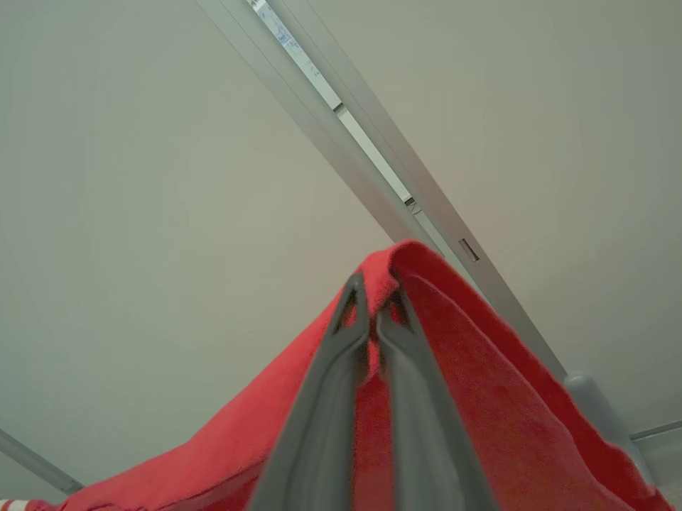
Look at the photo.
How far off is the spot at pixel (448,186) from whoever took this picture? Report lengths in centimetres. 39
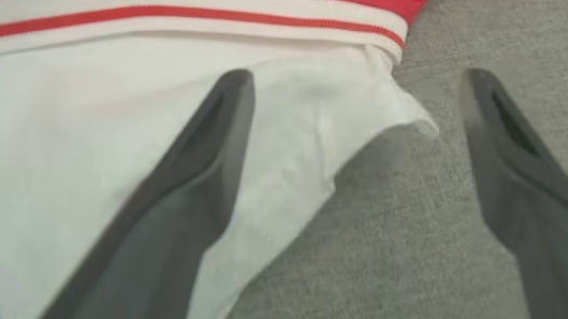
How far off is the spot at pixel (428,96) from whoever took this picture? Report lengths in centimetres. 18
